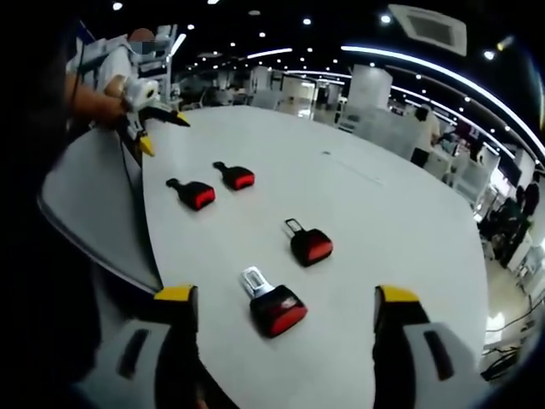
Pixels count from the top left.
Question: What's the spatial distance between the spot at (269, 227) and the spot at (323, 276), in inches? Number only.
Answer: 4.7

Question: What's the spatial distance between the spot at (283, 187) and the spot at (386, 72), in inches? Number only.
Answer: 205.1

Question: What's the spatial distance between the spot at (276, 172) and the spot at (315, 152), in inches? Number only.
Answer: 9.8

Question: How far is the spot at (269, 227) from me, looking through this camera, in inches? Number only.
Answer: 11.8

